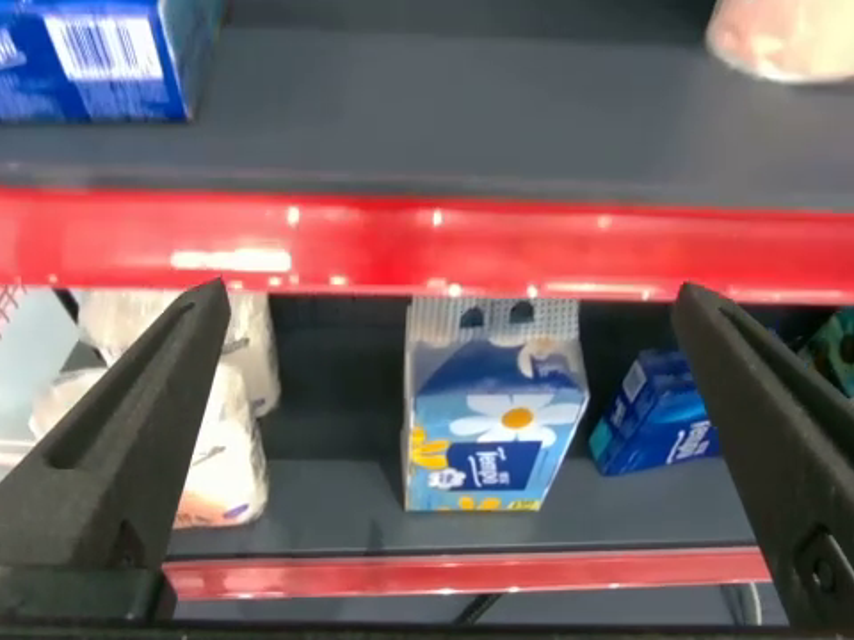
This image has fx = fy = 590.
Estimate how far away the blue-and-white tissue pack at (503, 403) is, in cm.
45.2
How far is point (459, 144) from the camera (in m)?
0.260
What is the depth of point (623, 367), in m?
0.710
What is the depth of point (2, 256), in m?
0.233
